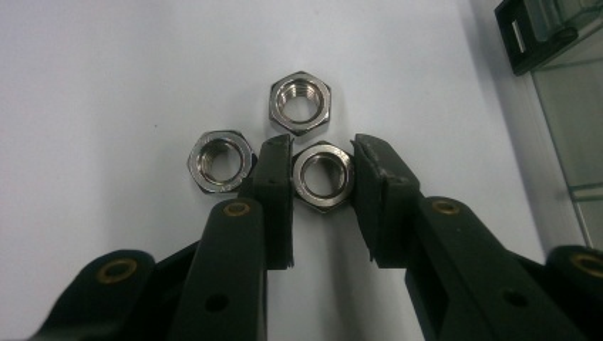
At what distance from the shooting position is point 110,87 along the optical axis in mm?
117

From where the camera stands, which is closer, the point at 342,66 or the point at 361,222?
the point at 361,222

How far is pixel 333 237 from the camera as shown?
0.351 feet

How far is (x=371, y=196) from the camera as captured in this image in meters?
0.079

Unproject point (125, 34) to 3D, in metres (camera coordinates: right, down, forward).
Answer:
(-0.068, -0.053, 0.120)

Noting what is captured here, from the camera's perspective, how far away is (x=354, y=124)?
4.46 inches

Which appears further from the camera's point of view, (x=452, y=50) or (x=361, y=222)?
(x=452, y=50)

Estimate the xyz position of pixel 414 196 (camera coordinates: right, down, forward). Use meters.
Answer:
(0.027, 0.006, 0.072)

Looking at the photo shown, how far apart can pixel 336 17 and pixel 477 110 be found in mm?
64

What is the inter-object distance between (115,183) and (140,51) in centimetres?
5.2

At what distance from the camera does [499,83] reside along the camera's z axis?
4.56 inches

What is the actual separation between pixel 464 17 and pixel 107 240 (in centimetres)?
15.7

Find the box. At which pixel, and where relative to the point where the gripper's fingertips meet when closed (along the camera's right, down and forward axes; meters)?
(555, 29), offset (0.066, -0.048, -0.021)

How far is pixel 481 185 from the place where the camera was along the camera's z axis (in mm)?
109

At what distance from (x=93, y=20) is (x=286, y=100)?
0.084m

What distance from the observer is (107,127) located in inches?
4.50

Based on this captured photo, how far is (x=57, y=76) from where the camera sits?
118 millimetres
